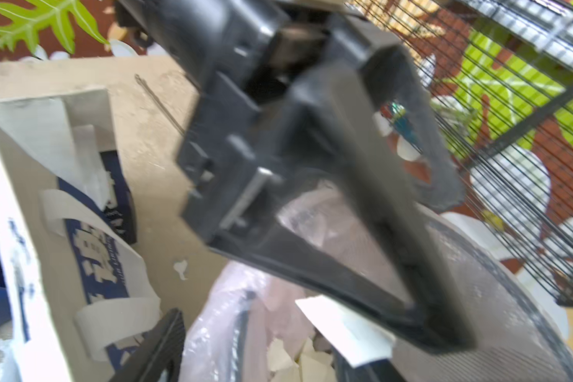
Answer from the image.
Q1. Test item: indicate whether the white scrap at (339, 329) is located left or right of the gripper.
A1. right

Q2. Compute the depth of the white scrap at (339, 329) in camera coordinates. (in millimetres)
A2. 86 mm

